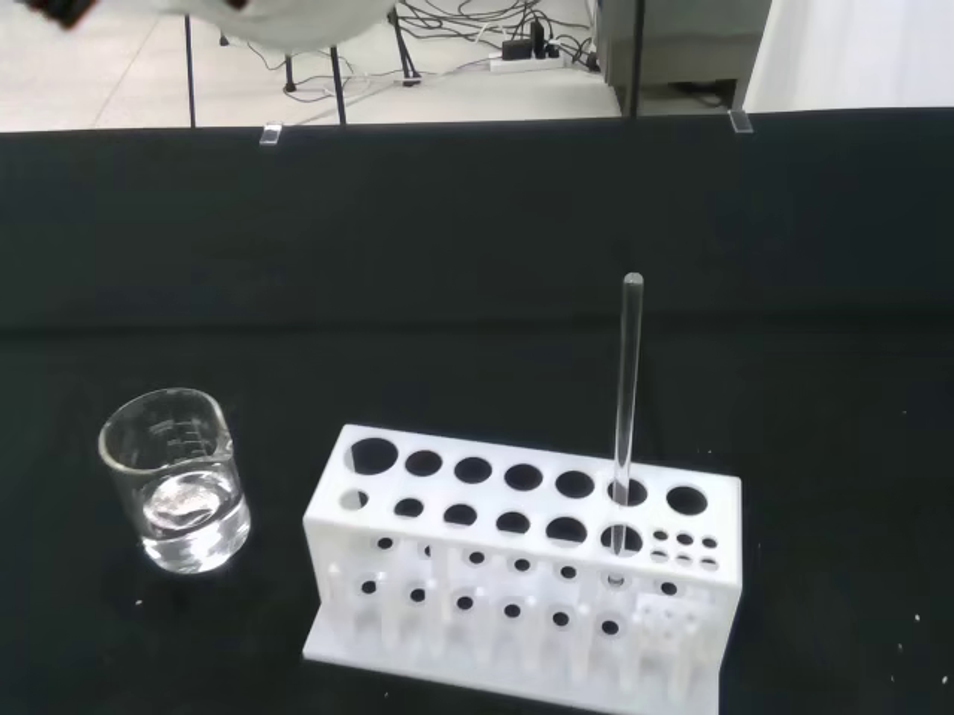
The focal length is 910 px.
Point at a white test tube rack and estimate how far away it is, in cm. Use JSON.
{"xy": [523, 574], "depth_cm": 54.9}
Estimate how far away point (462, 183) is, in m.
0.894
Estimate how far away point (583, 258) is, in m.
0.798
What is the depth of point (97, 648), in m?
0.528
